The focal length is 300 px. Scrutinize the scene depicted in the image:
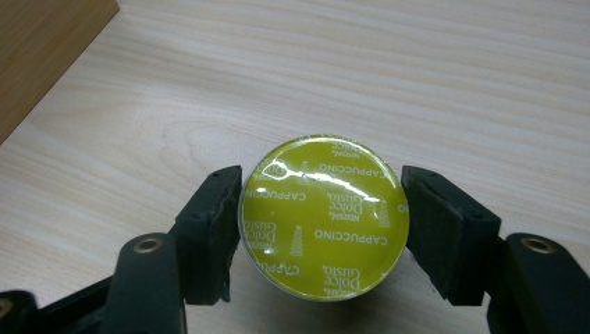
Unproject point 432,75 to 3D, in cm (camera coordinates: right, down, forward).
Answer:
(7.3, -4.8, 16.0)

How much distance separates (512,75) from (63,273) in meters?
0.232

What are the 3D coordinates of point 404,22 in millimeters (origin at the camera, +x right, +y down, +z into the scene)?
(66, -86, 180)

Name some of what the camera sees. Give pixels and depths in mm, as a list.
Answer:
- pale wooden table [430, 77]: 159 mm
- round coffee capsule [323, 216]: 80 mm

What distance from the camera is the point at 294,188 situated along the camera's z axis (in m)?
0.083

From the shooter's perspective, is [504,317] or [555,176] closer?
[504,317]

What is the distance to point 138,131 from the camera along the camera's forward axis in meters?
0.154

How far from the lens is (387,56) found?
168 mm

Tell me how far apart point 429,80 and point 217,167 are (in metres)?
0.118

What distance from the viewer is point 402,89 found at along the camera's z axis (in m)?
0.157

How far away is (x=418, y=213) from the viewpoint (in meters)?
0.081

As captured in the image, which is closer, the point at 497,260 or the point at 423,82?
the point at 497,260

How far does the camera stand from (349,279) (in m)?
0.075

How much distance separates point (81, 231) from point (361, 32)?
177 millimetres

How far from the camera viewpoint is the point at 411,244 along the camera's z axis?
0.282 feet

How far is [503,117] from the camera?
0.146 m

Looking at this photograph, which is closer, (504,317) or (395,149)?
(504,317)

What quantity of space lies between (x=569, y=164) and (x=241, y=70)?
0.541ft
